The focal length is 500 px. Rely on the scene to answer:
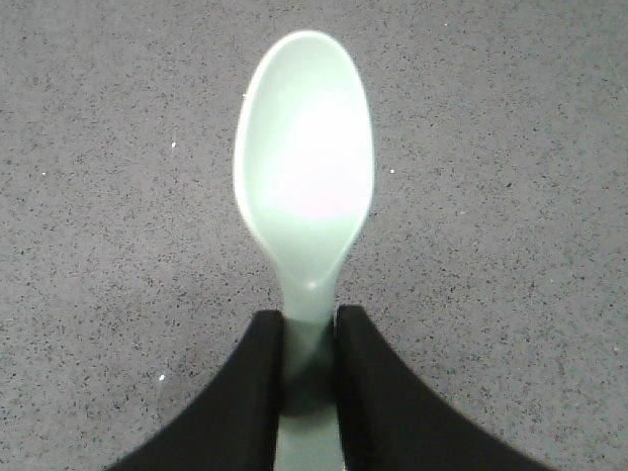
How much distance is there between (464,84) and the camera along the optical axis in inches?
19.59

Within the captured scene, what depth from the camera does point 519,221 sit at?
0.45m

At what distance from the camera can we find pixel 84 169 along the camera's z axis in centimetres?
44.2

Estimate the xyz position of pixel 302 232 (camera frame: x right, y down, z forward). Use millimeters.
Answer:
(-3, -1, 115)

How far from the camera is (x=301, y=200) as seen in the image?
0.373 ft

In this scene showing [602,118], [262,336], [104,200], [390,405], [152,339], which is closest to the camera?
[390,405]

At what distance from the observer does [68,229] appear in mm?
422

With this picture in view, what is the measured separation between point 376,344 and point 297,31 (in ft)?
1.53

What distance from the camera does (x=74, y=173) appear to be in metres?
0.44

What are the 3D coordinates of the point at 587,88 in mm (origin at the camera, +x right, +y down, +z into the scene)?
(271, -147, 502)

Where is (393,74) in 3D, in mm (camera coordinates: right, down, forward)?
(80, -162, 498)

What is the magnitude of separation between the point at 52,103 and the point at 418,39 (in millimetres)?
365

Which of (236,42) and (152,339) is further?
(236,42)

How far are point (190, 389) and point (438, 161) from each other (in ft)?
0.95

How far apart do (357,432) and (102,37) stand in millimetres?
517

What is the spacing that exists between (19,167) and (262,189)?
414 mm

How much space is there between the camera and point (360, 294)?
0.41 metres

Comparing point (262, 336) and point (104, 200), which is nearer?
point (262, 336)

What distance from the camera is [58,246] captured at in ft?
1.37

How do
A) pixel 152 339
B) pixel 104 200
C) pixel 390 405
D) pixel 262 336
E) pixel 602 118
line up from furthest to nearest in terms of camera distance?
pixel 602 118 → pixel 104 200 → pixel 152 339 → pixel 262 336 → pixel 390 405

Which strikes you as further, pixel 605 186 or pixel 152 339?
pixel 605 186

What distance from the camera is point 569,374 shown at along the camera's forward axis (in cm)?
40.0

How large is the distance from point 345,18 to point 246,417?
51.6 centimetres
